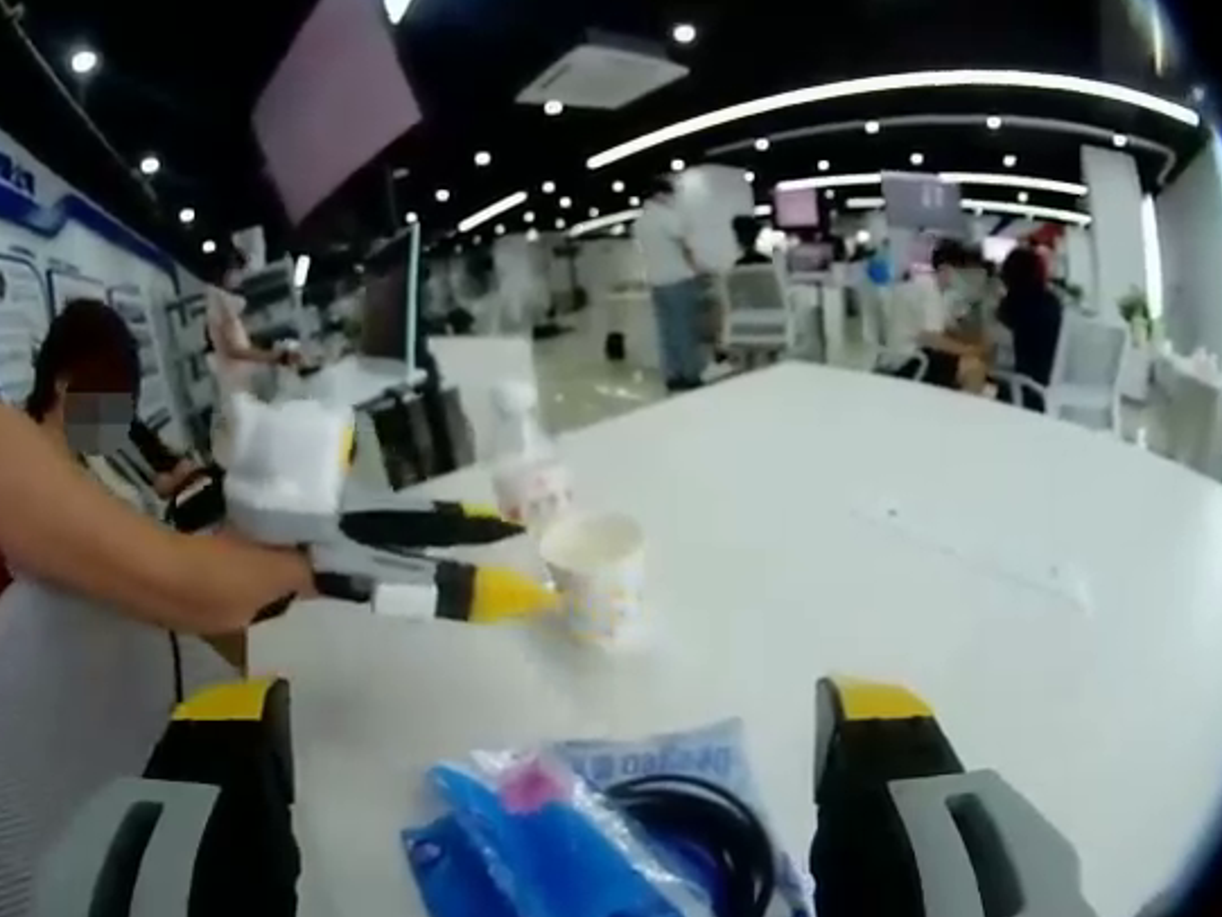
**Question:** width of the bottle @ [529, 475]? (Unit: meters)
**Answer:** Best guess: 0.046 meters.

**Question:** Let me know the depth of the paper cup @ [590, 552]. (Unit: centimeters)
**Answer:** I'd estimate 32.4 centimeters.

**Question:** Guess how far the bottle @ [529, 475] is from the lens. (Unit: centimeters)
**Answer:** About 36.0 centimeters from the camera.

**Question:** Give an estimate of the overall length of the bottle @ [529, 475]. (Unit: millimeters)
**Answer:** About 110 millimeters, I think.

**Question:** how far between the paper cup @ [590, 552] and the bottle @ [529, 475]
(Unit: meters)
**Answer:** It comes to 0.077 meters.

